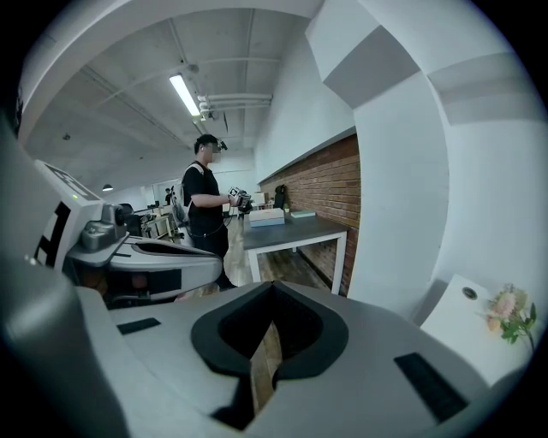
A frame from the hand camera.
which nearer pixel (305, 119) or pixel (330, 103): pixel (330, 103)
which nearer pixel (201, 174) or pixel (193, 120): pixel (201, 174)
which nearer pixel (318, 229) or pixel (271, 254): pixel (318, 229)
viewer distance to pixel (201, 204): 905 mm
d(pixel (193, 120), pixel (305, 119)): 2574 mm
